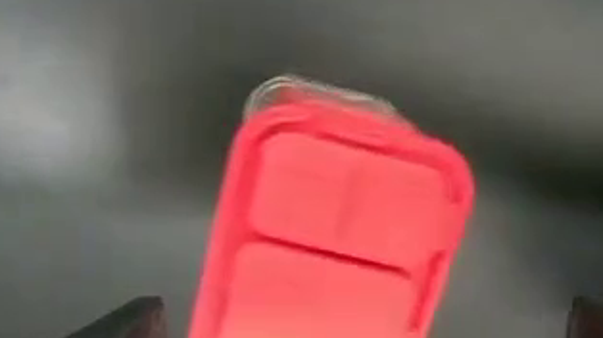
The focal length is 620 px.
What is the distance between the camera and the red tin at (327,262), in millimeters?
about 119 mm
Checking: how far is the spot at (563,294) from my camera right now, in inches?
about 8.1 in
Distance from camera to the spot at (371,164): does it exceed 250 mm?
no
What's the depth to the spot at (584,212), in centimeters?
about 20.0 cm
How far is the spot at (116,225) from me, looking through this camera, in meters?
about 0.203 m
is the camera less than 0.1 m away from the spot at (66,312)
no
